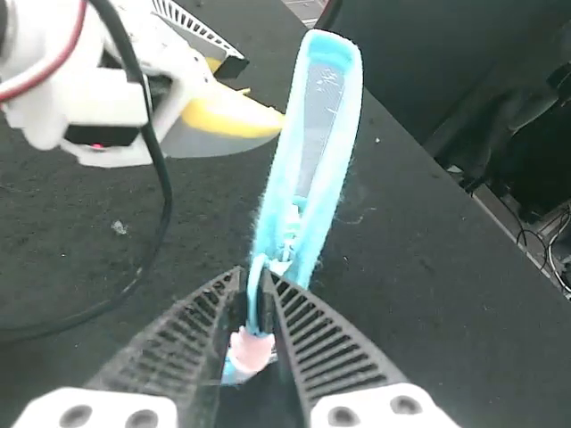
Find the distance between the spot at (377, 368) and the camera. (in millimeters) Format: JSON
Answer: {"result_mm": 86}
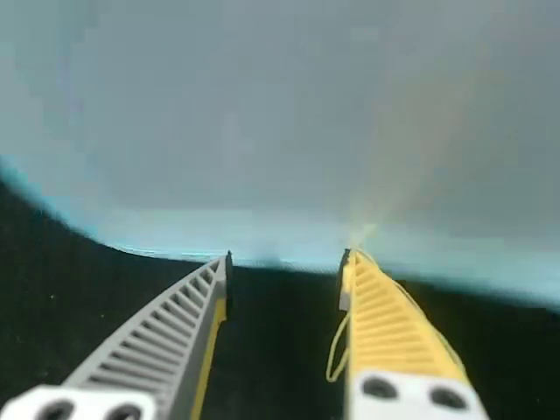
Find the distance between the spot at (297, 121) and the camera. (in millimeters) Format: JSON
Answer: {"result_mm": 127}
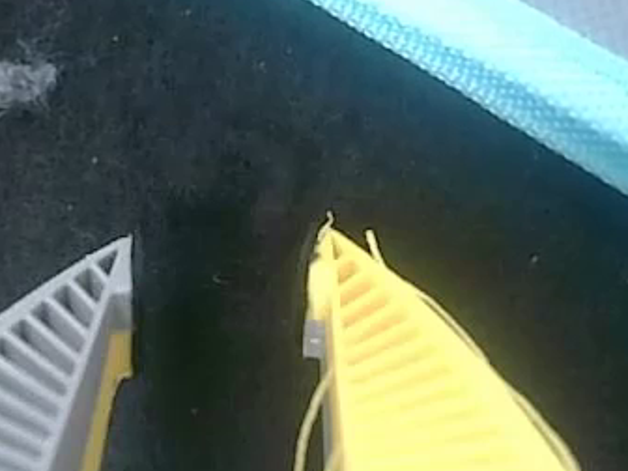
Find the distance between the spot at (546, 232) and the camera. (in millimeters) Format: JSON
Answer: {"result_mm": 152}
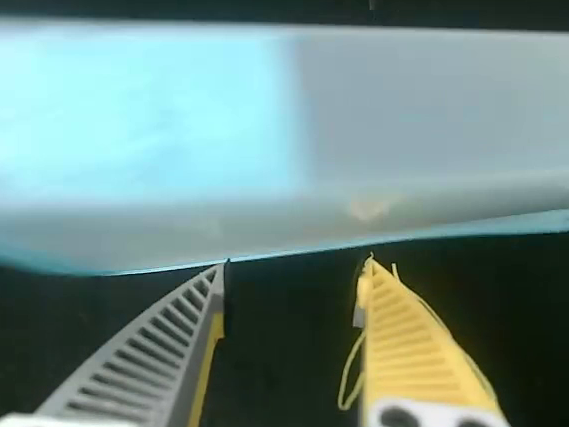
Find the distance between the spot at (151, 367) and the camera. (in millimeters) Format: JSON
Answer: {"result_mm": 91}
